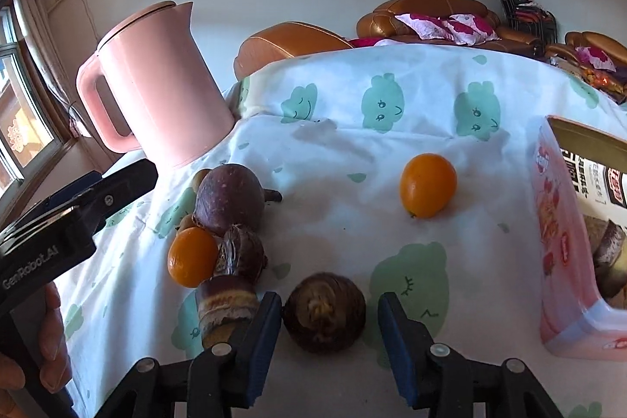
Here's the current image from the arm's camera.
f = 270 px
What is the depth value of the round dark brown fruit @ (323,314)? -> The camera's distance to the round dark brown fruit @ (323,314) comes out to 10.4 cm.
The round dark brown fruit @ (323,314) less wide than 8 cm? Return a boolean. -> True
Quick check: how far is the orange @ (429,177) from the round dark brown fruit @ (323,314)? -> Straight-line distance, the orange @ (429,177) to the round dark brown fruit @ (323,314): 9.4 cm.
